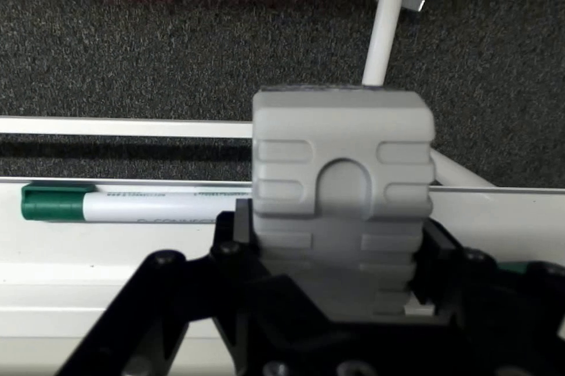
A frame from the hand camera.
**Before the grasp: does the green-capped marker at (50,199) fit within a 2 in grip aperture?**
yes

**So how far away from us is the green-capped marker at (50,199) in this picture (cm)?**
23.8 cm

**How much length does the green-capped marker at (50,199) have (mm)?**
34 mm

